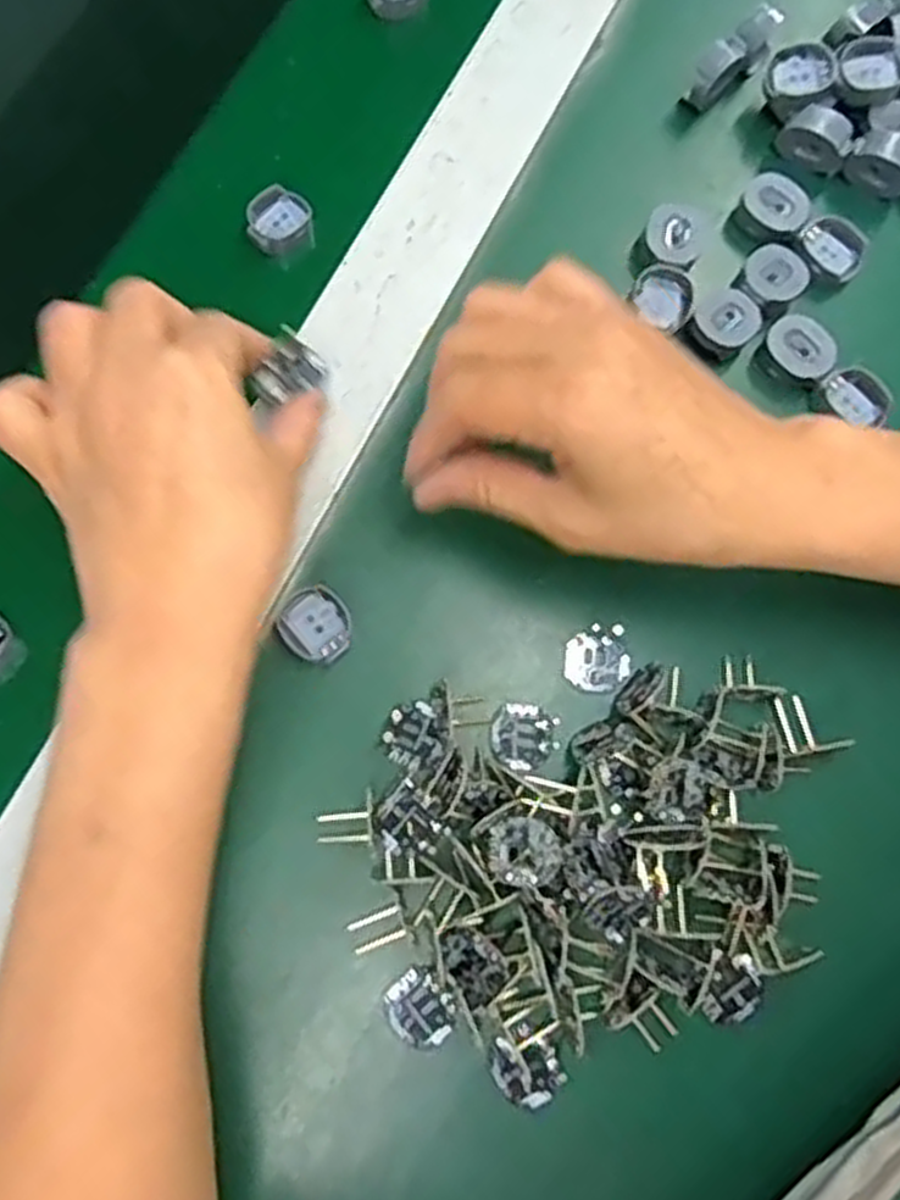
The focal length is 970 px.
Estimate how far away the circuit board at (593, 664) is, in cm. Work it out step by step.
Endpoints: (596, 624), (596, 695)
Real size: about 2.7 cm
Size in the image = 695 - 624 = 71 px
Distance from the camera = focal length * real size / size in the image = 970 * 2.7 / 71 = 36.9 cm
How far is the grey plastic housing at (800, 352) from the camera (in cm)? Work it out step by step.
Endpoints: (766, 330), (830, 375)
Real size: about 3.2 cm
Size in the image = sqrt((830 - 766)^2 + (375 - 330)^2) = 78 px
Distance from the camera = focal length * real size / size in the image = 970 * 3.2 / 78 = 39.8 cm
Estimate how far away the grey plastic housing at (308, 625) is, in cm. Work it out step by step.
Endpoints: (315, 585), (315, 665)
Real size: about 3.1 cm
Size in the image = 665 - 585 = 80 px
Distance from the camera = focal length * real size / size in the image = 970 * 3.1 / 80 = 37.6 cm
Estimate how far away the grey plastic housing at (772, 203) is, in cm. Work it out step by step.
Endpoints: (797, 183), (745, 235)
Real size: about 3.2 cm
Size in the image = sqrt((797 - 745)^2 + (235 - 183)^2) = 74 px
Distance from the camera = focal length * real size / size in the image = 970 * 3.2 / 74 = 41.9 cm
